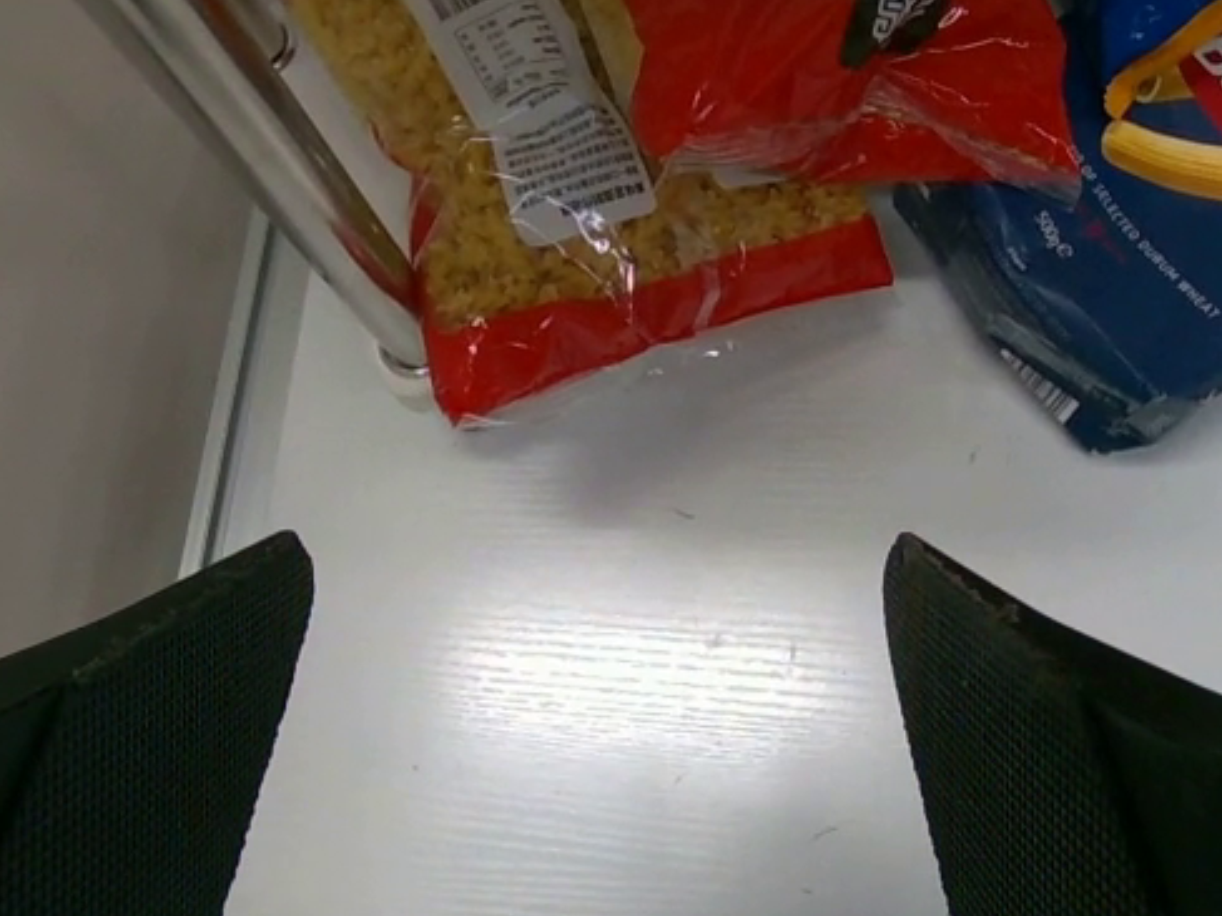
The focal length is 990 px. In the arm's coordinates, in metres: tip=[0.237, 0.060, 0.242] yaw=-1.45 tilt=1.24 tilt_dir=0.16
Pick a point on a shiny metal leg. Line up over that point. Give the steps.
Shiny metal leg: pixel (207, 51)
Spot straight below the gripper: (691, 702)
Offset right in the image ≈ -0.084 m
Offset up in the image ≈ 0.110 m
Image right, in the arm's axes = (cos(yaw), sin(yaw)) = (cos(-1.45), sin(-1.45)) = (0.121, -0.993)
Image up, in the arm's axes = (-sin(yaw), cos(yaw)) = (0.993, 0.121)
Move = offset right × image right + offset up × image up = -0.084 × (0.121, -0.993) + 0.110 × (0.993, 0.121) = (0.099, 0.097) m
New position = tip + move = (0.237, 0.060) + (0.099, 0.097) = (0.336, 0.157) m
Distance to move = √(0.099² + 0.097²) = 0.139 m
Lined up before moving (within 0.02 m)? 0.139 ≥ 0.02, so no
